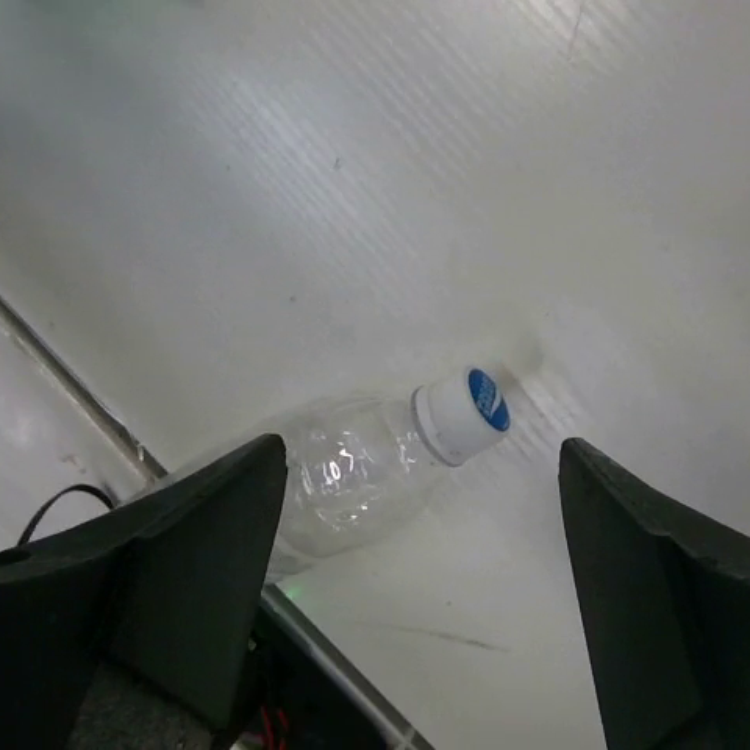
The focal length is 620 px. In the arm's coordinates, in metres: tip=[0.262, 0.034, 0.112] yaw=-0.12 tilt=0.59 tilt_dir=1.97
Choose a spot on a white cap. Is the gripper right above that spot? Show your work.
White cap: pixel (458, 413)
Spot straight below the gripper: (512, 331)
Offset right in the picture ≈ -0.008 m
Offset up in the picture ≈ -0.017 m
Picture right, in the arm's axes = (cos(yaw), sin(yaw)) = (cos(-0.12), sin(-0.12)) = (0.993, -0.120)
Picture up, in the arm's axes = (-sin(yaw), cos(yaw)) = (0.120, 0.993)
Move = offset right * picture right + offset up * picture up = -0.008 * (0.993, -0.120) + (-0.017) * (0.120, 0.993) = (-0.010, -0.016) m
Goal = tip + move = (0.262, 0.034) + (-0.010, -0.016) = (0.252, 0.018) m
Distance to move = sqrt((-0.010)^2 + (-0.016)^2) = 0.019 m
Lined up (within 0.02 m)? 0.019 < 0.02, so yes
